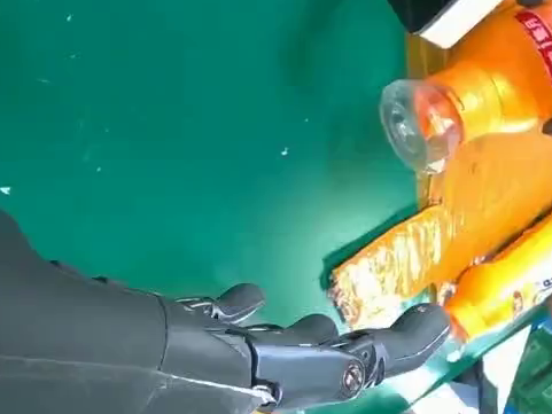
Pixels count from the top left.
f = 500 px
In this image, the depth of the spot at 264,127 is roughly 30.8 centimetres.
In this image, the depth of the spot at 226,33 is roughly 25.9 centimetres.
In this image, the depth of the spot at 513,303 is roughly 50.7 centimetres.
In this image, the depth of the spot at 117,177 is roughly 28.3 centimetres.
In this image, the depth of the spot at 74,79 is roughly 24.0 centimetres.
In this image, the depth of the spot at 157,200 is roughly 30.5 centimetres.
